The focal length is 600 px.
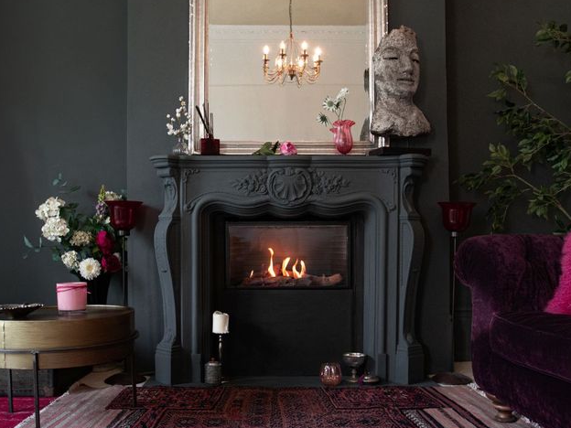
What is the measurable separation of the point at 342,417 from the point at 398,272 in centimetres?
99

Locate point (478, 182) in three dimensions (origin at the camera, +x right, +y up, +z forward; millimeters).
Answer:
(1128, 185, 3543)

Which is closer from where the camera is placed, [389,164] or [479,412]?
[479,412]

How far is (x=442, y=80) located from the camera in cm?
348

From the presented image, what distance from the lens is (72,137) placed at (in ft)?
12.5

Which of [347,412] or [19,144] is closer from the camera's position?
[347,412]

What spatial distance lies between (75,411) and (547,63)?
332cm

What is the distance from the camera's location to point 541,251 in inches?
90.4

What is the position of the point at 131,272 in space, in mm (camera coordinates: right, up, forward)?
(-868, -332, 3396)

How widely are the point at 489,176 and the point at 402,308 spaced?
0.93 m

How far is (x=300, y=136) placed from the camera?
3.46m

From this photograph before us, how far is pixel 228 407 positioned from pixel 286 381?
1.97 ft

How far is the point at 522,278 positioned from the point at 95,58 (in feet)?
9.42

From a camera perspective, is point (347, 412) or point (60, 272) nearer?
point (347, 412)

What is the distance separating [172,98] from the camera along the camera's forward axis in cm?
344

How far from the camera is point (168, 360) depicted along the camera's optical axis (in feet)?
10.3

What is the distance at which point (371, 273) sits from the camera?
3.32 meters

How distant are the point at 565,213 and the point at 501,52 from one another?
3.63ft

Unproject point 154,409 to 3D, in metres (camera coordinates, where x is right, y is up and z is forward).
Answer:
(-0.58, -0.86, 2.65)

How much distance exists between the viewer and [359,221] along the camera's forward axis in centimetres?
343

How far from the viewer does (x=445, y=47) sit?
3486mm
